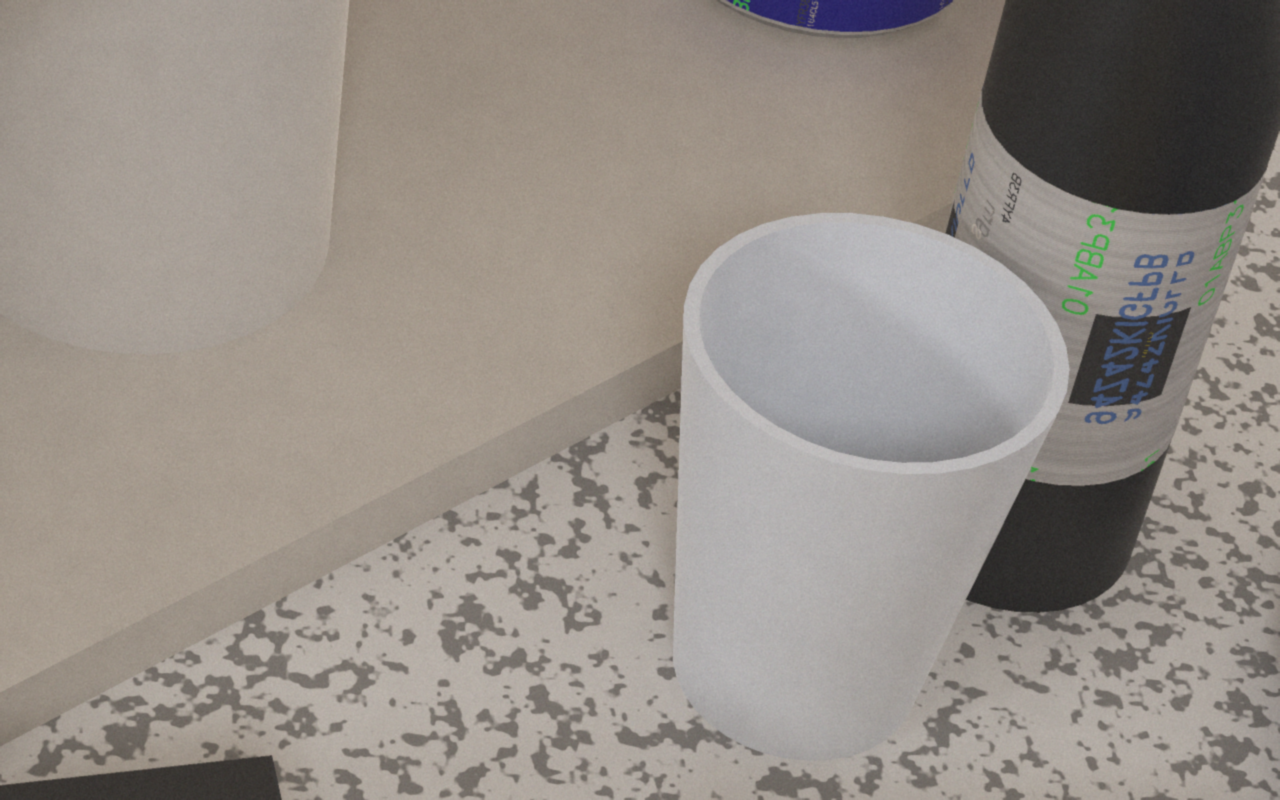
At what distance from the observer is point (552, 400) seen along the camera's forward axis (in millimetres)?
671

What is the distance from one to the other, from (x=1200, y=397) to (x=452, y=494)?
0.628 ft

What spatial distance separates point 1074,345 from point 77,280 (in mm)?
216

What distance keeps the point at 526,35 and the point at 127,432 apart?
18.2cm

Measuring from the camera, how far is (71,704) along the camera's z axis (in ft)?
1.99

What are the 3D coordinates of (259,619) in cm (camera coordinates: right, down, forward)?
(-8.1, 4.7, 63.2)

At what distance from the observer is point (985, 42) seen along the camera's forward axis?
2.619ft

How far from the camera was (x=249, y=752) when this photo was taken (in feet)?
1.99

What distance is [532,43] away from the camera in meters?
0.77

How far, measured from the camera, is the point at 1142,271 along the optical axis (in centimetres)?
59.8

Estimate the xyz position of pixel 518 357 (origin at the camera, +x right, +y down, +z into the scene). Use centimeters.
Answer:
(-2.8, -1.0, 68.0)

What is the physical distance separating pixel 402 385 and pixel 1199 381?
0.20 metres

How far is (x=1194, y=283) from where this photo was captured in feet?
1.99

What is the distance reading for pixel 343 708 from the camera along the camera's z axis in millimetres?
617

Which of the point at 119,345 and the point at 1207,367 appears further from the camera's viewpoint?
the point at 1207,367

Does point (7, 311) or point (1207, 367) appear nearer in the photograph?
point (7, 311)

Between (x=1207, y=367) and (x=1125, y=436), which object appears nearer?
(x=1125, y=436)
